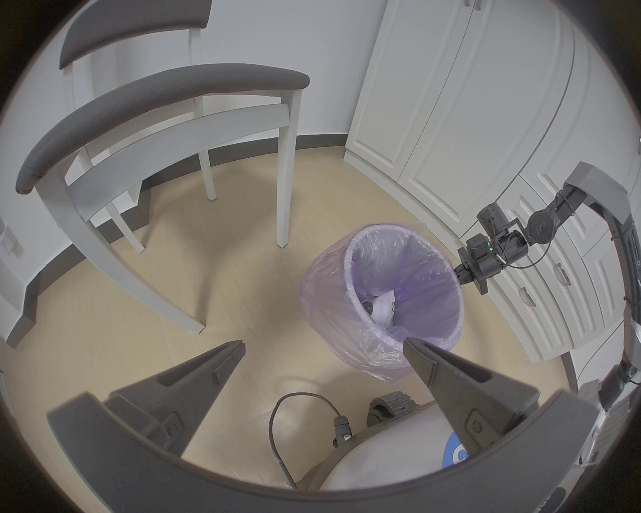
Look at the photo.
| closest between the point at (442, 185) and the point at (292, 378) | The point at (292, 378) |
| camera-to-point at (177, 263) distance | 42 cm |
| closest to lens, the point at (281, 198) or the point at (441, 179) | The point at (281, 198) |
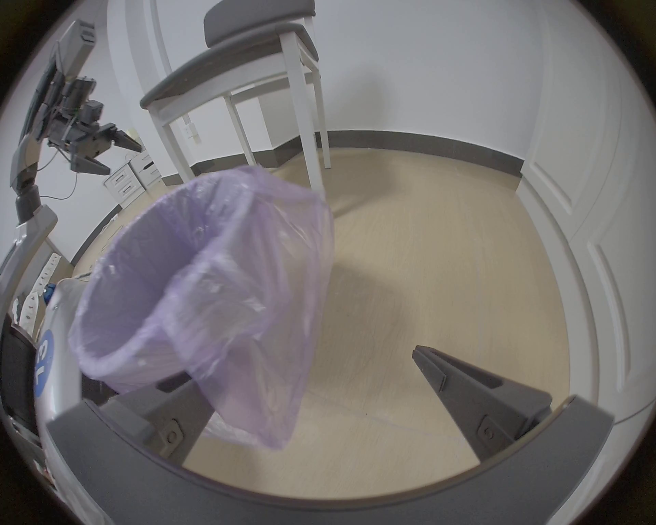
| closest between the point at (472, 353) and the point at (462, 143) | The point at (472, 353) |
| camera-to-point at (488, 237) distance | 34 cm |
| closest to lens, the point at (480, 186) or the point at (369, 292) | The point at (369, 292) |
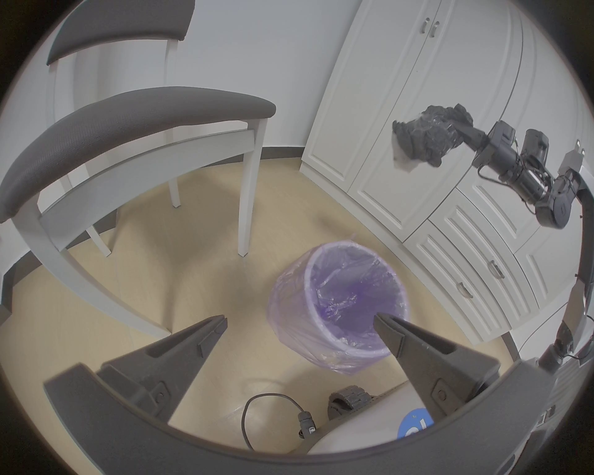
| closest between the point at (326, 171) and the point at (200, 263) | The point at (200, 263) |
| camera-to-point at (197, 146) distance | 15 cm |
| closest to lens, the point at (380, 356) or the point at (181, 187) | The point at (380, 356) |
